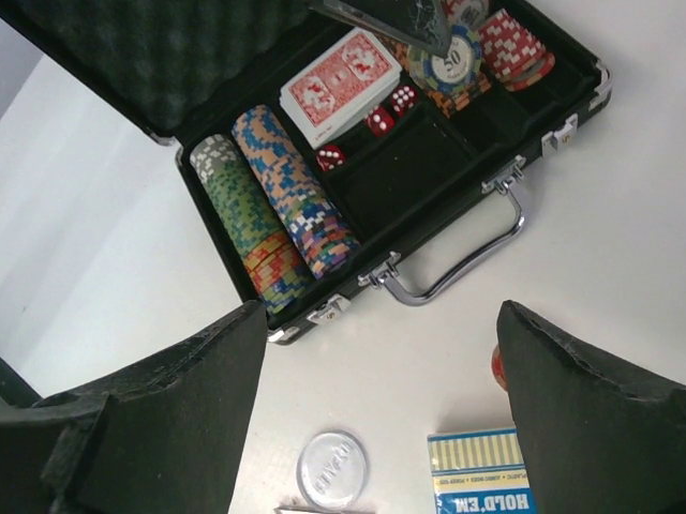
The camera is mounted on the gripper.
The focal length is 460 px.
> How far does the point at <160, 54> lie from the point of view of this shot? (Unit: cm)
37.9 cm.
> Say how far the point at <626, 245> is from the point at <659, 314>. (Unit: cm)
4.7 cm.
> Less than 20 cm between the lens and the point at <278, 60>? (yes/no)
No.
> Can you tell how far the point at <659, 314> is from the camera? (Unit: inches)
10.3 in.
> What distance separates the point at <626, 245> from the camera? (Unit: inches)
11.0 in.
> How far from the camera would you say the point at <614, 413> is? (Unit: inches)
2.8 in.
